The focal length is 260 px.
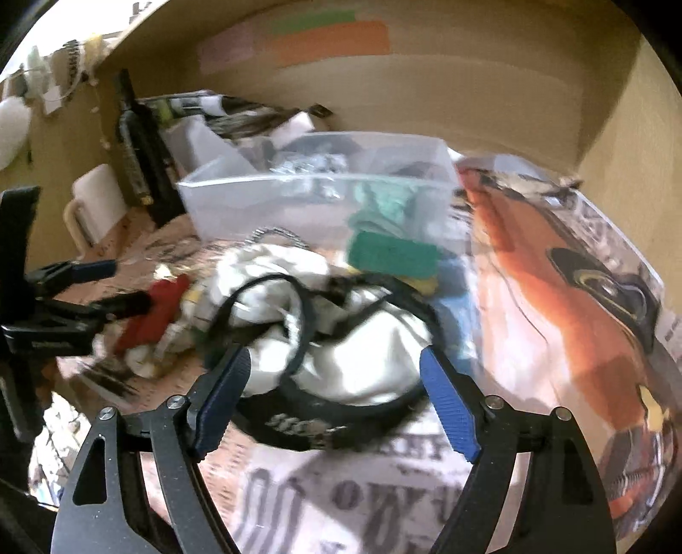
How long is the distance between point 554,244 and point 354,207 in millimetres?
224

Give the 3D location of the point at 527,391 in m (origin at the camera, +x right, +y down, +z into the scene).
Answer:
(0.105, 0.060, 0.106)

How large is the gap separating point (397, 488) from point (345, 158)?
338 millimetres

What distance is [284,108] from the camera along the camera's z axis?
39.3cm

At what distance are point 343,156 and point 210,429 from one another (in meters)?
0.328

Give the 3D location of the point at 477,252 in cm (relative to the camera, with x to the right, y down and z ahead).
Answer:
(13.0, -2.7, 21.4)

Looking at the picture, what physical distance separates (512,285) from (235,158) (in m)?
0.333

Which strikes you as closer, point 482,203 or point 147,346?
point 147,346

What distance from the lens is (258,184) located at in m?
0.202

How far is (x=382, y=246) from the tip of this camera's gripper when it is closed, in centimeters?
8.3

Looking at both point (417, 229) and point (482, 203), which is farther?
point (482, 203)

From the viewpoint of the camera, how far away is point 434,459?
0.299 feet

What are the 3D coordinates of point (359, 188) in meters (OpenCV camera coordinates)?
(0.018, -0.068, 0.183)

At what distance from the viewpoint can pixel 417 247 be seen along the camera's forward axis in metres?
0.171

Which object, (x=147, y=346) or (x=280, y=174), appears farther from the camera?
(x=280, y=174)

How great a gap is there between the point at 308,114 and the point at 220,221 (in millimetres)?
226

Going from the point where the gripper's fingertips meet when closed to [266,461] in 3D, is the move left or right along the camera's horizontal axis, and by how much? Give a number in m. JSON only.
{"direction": "left", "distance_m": 0.034}

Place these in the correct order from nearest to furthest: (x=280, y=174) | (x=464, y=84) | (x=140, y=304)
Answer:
(x=140, y=304) → (x=280, y=174) → (x=464, y=84)

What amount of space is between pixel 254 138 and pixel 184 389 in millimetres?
327

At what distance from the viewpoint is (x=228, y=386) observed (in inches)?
3.31

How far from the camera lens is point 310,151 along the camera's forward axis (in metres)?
0.330

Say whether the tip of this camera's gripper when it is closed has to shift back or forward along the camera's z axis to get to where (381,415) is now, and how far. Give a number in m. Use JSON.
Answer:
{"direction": "back", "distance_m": 0.023}

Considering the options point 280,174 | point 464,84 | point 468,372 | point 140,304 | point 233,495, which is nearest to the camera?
point 233,495

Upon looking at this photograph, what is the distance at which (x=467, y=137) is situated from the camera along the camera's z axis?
1.066ft

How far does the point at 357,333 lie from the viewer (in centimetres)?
13.2

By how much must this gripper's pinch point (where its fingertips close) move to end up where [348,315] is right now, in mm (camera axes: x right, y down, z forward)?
(6, -18, 10)

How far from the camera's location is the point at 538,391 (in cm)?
10.4
